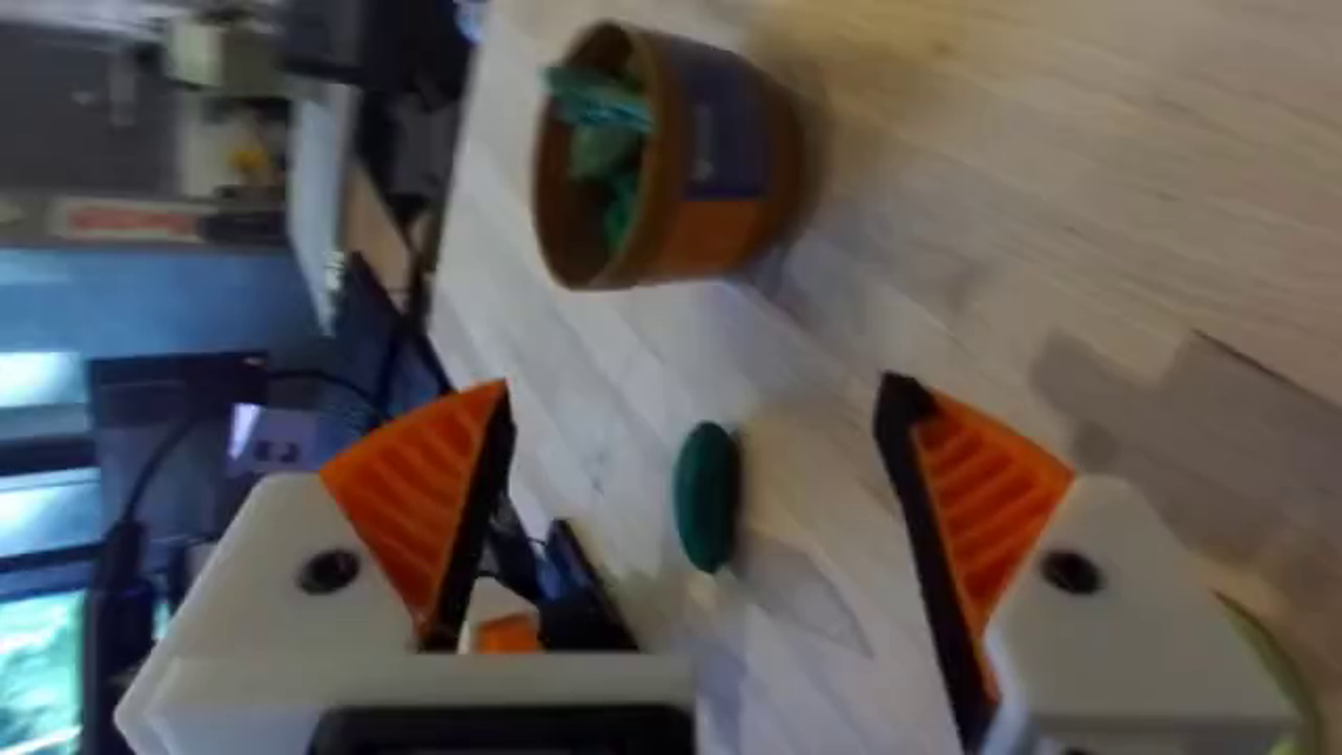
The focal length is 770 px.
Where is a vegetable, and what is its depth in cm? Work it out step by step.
Pixel: (705, 498)
Endpoints: (707, 422), (707, 571)
Span in the image = 571 − 422 = 149 px
Real span ≈ 8.7 cm
Distance = focal length × real span / span in the image = 770 × 8.7 / 149 = 45.0 cm
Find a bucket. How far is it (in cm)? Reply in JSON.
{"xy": [713, 170], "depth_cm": 35.9}
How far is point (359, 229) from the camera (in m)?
1.79
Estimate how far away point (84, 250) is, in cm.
278.6
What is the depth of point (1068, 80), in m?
0.28
